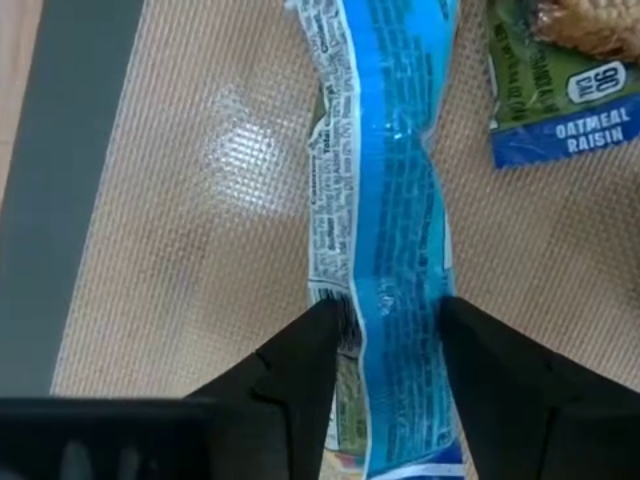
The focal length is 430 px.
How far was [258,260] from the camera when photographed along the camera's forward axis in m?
0.126

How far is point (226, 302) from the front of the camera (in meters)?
0.129

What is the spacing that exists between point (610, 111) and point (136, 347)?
0.144m

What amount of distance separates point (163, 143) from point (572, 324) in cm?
12.7

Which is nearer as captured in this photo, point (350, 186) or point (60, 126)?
point (350, 186)

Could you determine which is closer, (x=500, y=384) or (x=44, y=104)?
(x=500, y=384)

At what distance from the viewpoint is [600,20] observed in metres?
0.089

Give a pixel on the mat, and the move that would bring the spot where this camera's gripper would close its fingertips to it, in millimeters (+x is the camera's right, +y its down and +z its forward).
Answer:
(178, 200), offset (-59, -31, 17)

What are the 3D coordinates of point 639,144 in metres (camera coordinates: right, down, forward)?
(0.085, -0.026, 0.108)

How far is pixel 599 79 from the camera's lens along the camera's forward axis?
0.308ft

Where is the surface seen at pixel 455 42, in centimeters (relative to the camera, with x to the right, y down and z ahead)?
(3.5, -5.1, 10.9)

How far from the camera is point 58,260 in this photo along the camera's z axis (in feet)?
0.430

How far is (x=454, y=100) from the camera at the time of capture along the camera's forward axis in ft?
0.368

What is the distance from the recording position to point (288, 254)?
0.124m

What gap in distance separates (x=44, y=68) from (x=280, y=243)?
0.079m

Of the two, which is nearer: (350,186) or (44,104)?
(350,186)

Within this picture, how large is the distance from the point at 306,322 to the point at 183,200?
0.058 meters

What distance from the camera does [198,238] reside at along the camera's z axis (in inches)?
4.99

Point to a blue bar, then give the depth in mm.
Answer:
(383, 200), 97 mm
